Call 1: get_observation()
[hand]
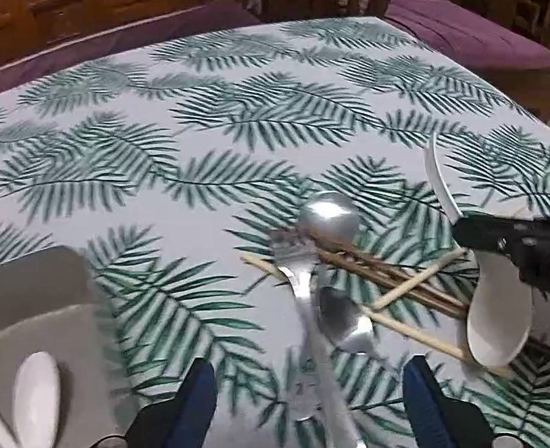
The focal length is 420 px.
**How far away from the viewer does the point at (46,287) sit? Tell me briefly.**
Its depth is about 0.236 m.

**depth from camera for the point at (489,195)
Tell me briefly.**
It's about 0.333 m away.

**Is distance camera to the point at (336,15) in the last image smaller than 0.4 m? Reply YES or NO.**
NO

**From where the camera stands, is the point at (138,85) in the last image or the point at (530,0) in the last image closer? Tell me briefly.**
The point at (138,85) in the last image, by the look of it.

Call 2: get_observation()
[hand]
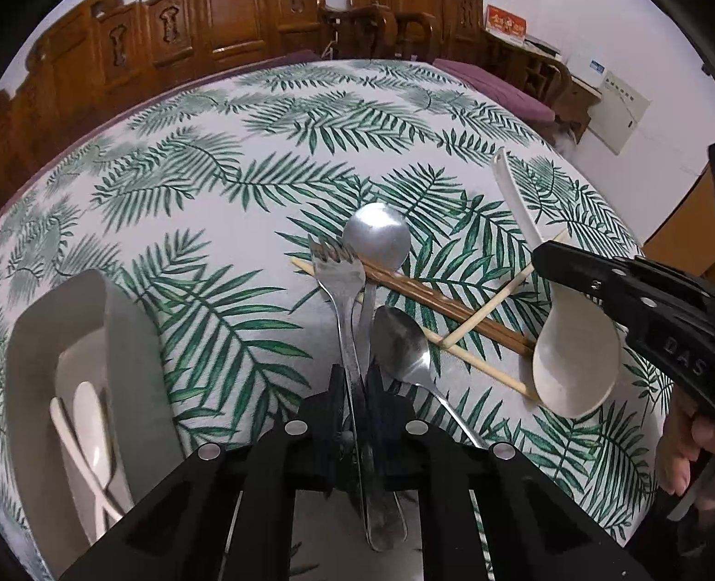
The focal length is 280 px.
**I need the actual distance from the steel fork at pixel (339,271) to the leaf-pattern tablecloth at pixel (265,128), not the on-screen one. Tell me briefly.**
Looks like 0.214 m.

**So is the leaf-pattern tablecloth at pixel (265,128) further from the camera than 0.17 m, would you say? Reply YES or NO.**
YES

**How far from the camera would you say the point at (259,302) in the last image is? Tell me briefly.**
That's 0.157 m.

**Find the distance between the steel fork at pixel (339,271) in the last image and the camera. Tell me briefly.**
It's roughly 0.160 m from the lens.

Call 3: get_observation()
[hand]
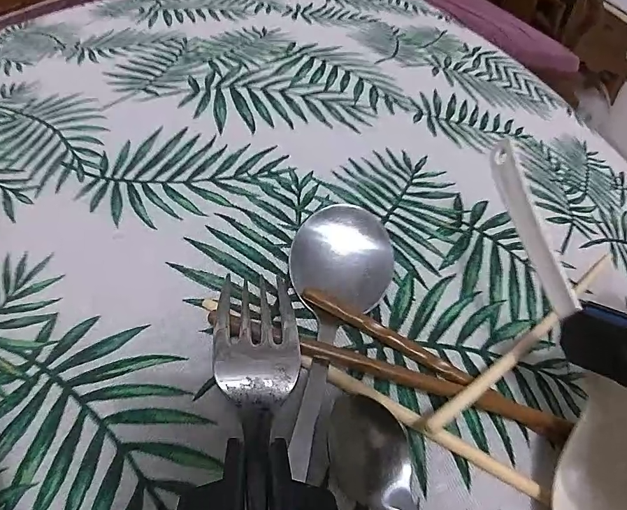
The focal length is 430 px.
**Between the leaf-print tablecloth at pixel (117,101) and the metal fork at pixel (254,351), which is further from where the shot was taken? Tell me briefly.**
The leaf-print tablecloth is further away.

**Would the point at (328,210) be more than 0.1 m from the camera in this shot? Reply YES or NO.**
YES

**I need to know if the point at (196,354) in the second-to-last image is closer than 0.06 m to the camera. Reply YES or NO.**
NO

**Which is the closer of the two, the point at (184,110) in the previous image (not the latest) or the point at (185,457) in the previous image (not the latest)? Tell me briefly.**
It looks like the point at (185,457) in the previous image (not the latest) is nearer.

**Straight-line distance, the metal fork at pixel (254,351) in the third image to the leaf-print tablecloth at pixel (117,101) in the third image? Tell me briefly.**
Just about 0.217 m.

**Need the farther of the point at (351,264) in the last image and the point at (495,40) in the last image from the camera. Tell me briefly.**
The point at (495,40) in the last image is the more distant one.

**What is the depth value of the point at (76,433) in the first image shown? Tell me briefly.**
Its depth is about 0.192 m.

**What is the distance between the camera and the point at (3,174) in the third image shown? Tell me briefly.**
The camera is 0.201 m from the point at (3,174) in the third image shown.

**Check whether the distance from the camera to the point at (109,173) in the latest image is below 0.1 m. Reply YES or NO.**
NO

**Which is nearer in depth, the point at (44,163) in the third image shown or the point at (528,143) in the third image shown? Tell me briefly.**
Pretty sure it's the point at (44,163) in the third image shown.

